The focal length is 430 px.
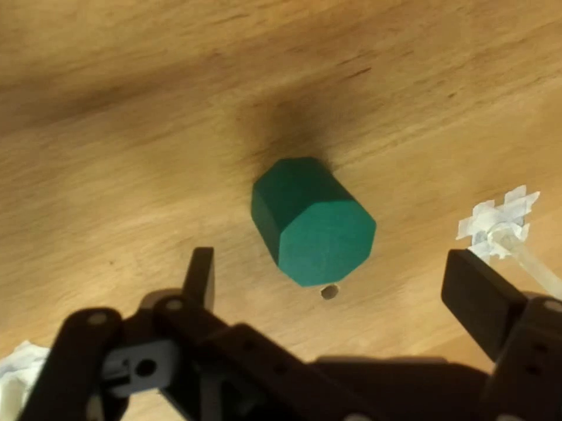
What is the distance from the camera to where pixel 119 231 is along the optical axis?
0.169 m

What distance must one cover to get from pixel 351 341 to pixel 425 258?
65 millimetres

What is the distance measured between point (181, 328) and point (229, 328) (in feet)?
0.047

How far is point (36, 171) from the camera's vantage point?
0.146 metres

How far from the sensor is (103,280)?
17.8 centimetres

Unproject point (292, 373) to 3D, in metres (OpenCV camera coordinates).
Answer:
(0.002, 0.032, 0.083)

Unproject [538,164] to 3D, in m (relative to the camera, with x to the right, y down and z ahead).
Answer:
(0.131, -0.024, 0.231)

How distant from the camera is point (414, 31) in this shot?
0.170m

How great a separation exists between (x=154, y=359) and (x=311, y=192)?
0.077 metres

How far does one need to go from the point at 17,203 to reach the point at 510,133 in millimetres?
216

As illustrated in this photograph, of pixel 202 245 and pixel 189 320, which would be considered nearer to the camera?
pixel 189 320

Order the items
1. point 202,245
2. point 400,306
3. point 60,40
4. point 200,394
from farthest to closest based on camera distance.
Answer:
point 400,306, point 202,245, point 60,40, point 200,394

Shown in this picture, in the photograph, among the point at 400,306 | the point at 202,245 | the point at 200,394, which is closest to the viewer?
the point at 200,394

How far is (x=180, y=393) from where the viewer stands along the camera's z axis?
11.0cm

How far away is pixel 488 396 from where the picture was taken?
0.078 meters

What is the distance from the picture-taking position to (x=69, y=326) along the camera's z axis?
10.1 centimetres

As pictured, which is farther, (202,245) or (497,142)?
(497,142)

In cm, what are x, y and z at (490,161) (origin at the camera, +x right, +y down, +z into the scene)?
(10.2, -2.4, 21.9)

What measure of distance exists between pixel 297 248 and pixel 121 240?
2.88 inches

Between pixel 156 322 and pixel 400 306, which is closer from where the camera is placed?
pixel 156 322

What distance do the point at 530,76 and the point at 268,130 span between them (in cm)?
12.3

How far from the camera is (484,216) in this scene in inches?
9.37

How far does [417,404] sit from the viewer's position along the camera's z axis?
0.086m
